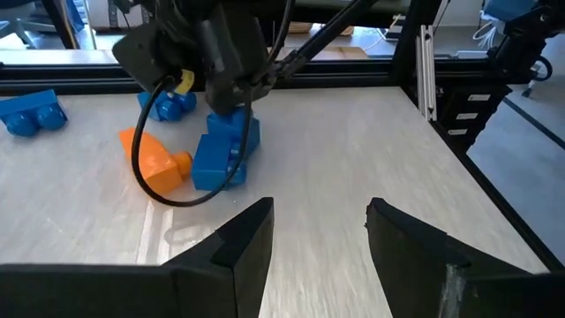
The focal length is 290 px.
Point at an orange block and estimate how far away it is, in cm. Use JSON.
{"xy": [165, 168], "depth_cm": 30.6}
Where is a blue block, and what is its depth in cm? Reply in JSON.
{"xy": [32, 111], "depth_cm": 37.2}
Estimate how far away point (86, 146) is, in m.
0.368
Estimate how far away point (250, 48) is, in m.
0.221
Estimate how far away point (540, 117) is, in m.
1.906
